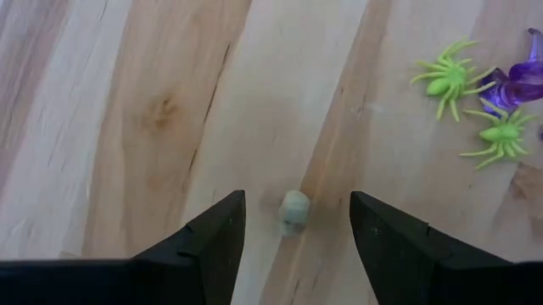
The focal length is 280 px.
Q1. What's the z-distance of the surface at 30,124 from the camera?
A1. 10.6 centimetres

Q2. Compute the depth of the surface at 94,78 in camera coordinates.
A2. 10.6 centimetres

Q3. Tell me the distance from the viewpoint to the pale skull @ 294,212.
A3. 11.7 centimetres

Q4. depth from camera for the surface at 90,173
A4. 11.0 centimetres

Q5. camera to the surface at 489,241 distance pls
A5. 12.5 centimetres

